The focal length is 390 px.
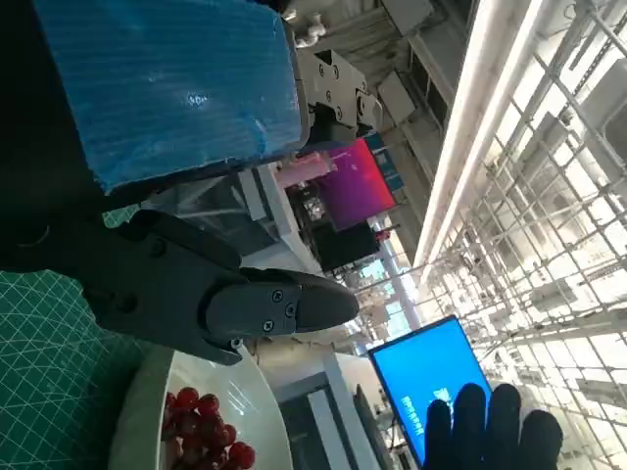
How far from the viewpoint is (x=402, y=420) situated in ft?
4.308

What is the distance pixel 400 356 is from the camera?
1351 mm

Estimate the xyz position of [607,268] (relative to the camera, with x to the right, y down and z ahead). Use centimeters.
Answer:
(264.6, 28.1, 340.3)

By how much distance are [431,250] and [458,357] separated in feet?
14.733

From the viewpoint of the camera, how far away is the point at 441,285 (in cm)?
543.4

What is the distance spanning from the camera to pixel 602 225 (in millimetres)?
3169

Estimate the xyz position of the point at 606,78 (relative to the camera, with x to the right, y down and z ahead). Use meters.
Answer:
(2.004, -1.080, 2.588)

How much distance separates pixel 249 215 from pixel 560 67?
8.654 ft

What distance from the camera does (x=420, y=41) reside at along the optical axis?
3824mm

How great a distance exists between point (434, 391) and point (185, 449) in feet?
3.927

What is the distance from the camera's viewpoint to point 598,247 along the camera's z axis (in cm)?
344.4

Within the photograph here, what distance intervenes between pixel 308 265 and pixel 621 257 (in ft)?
9.163

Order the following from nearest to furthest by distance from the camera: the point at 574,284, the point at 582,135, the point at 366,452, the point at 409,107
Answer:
1. the point at 366,452
2. the point at 582,135
3. the point at 574,284
4. the point at 409,107

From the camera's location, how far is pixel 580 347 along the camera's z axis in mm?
4256

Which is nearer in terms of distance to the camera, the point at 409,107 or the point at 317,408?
the point at 317,408

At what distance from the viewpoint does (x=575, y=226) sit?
363.8cm

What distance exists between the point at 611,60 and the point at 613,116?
0.364m

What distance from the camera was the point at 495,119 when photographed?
12.416 ft

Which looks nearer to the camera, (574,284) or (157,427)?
(157,427)

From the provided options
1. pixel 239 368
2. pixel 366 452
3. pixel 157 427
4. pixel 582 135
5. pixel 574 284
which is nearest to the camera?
pixel 157 427

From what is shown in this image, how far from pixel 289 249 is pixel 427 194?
3.887 meters

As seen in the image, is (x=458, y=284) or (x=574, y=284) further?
(x=458, y=284)

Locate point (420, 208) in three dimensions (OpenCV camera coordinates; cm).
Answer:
(150.6, -40.8, 533.2)
